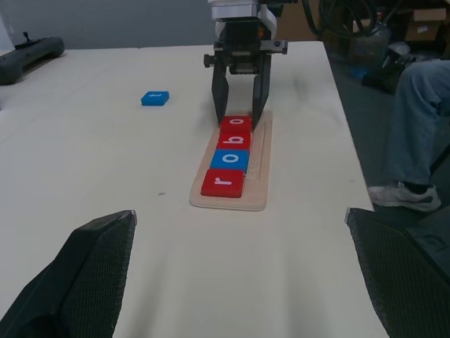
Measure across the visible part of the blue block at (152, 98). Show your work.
Actual span: about 3.8 cm
Edges: (141, 98), (169, 98)
Apparent span = 169 - 141 = 28 px
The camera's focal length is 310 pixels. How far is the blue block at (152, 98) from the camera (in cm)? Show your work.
Distance = focal length * actual span / apparent span = 310 * 3.8 / 28 = 42.1 cm
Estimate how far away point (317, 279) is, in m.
0.186
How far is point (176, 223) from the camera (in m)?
0.236
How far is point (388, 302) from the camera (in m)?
0.079
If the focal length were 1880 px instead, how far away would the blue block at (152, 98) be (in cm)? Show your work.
Distance = focal length * actual span / apparent span = 1880 * 3.8 / 28 = 255.1 cm
